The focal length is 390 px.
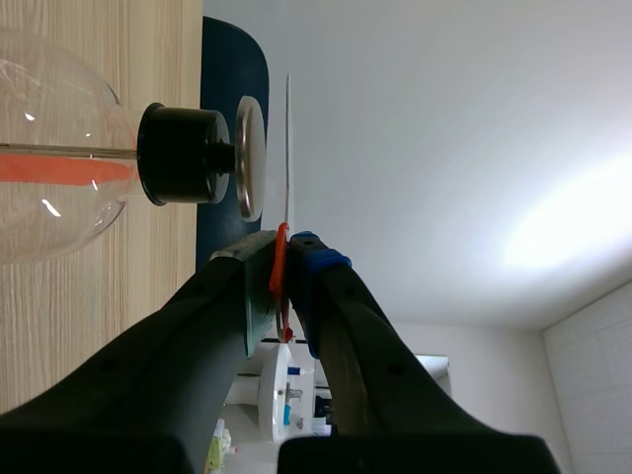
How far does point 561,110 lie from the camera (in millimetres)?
1108

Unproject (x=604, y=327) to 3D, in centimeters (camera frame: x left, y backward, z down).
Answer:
(-150.9, -203.1, 49.4)

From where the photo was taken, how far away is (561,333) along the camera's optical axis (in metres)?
2.36

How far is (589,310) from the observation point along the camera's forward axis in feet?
7.05

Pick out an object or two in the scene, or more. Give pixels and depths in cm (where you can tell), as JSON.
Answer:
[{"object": "metal plate", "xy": [250, 158], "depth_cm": 13.3}, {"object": "black stopper", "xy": [183, 156], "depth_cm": 13.4}, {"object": "glass flask", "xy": [50, 148]}]

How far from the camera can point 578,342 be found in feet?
7.27

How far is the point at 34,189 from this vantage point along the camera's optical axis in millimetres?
126

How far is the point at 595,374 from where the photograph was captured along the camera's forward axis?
2067 millimetres

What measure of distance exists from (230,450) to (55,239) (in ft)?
7.47

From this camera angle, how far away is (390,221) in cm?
161.4

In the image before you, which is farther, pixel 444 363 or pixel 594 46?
pixel 444 363

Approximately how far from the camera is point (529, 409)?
232.0 cm

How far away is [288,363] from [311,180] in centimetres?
134.1

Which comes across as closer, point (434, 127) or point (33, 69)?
point (33, 69)

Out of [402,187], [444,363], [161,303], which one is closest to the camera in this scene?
[161,303]

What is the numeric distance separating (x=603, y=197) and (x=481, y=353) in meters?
1.41

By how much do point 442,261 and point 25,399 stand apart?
178.9cm

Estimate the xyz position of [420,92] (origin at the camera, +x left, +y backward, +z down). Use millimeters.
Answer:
(-279, -1093, -405)
